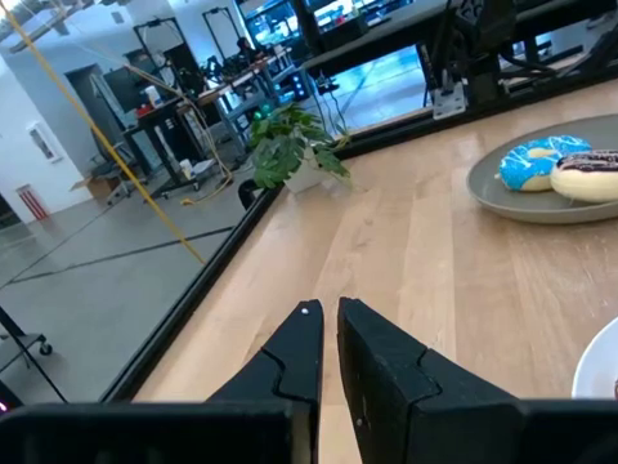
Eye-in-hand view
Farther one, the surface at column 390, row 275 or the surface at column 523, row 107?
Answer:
the surface at column 523, row 107
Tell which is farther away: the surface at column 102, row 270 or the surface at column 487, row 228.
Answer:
the surface at column 102, row 270
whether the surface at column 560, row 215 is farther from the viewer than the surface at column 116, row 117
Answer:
no
